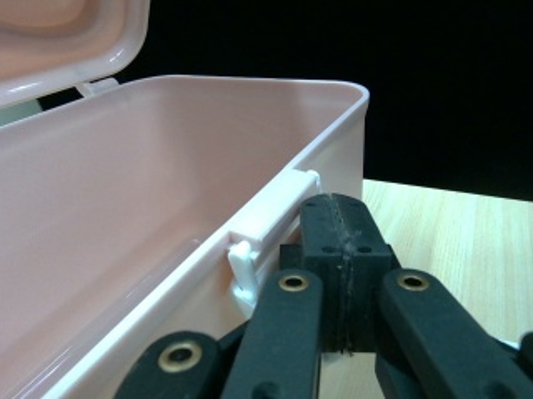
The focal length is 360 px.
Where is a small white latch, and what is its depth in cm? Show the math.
Location: (265, 220)
Endpoints: (233, 217), (280, 243)
Size in the image = sqrt((280 - 233)**2 + (243 - 217)**2) = 54 px
Actual size ~ 1.2 cm
Distance from the camera = focal length * actual size / size in the image = 360 * 1.2 / 54 = 8.0 cm
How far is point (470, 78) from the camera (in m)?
0.58
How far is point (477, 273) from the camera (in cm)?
23.9
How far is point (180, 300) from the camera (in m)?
0.07
